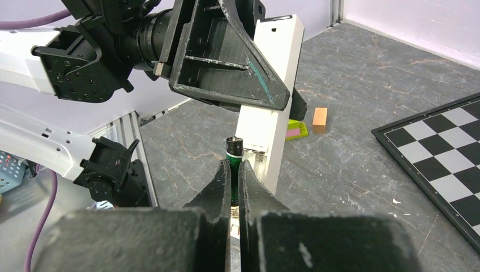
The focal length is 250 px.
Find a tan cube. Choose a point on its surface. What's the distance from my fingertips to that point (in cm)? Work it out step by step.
Where the fingertips would meet: at (236, 164), depth ≈ 15.0 cm
Tan cube: at (320, 110), depth ≈ 50.5 cm
Forward = object depth - fingertip depth = 50.5 - 15.0 = 35.5 cm
Right of the fingertips ≈ 17.1 cm
Down from the fingertips ≈ -7.1 cm
Total distance = √(forward² + right² + down²) = √(35.5² + 17.1² + (-7.1)²) = 40.0 cm
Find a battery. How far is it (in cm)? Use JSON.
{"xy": [234, 141], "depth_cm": 13.9}
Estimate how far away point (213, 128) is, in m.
0.59
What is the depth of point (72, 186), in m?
0.58
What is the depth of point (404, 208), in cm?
36.3
